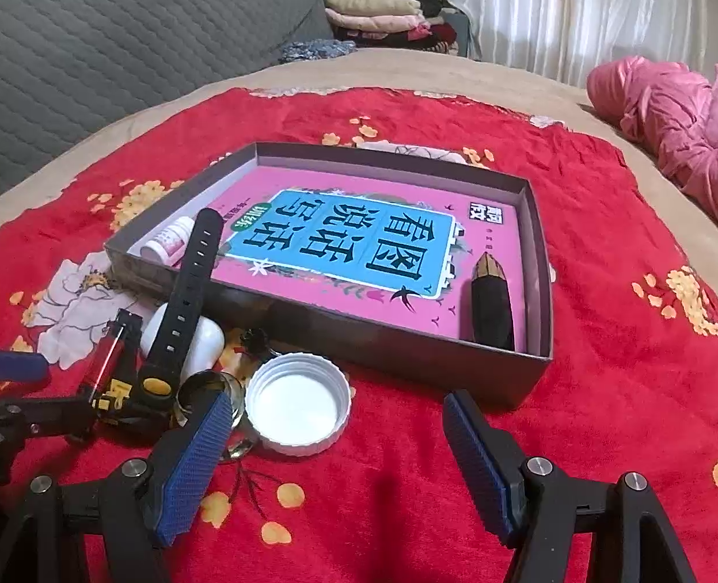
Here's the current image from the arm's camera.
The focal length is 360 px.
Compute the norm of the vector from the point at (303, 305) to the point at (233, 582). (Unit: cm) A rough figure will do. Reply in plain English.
The direct distance between the point at (303, 305) and the point at (233, 582) works out to 13 cm.
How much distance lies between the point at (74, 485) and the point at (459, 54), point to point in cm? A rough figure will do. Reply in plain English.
The real-world distance between the point at (74, 485) and the point at (459, 54) is approximately 283 cm.
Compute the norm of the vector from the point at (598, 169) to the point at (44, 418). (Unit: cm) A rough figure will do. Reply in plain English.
The point at (598, 169) and the point at (44, 418) sit about 63 cm from each other.
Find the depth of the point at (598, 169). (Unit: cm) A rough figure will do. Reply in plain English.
The point at (598, 169) lies at roughly 42 cm from the camera.
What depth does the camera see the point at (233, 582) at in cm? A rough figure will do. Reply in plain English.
The depth of the point at (233, 582) is 10 cm.
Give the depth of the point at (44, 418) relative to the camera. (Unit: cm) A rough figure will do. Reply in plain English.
The point at (44, 418) appears at a camera distance of 10 cm.
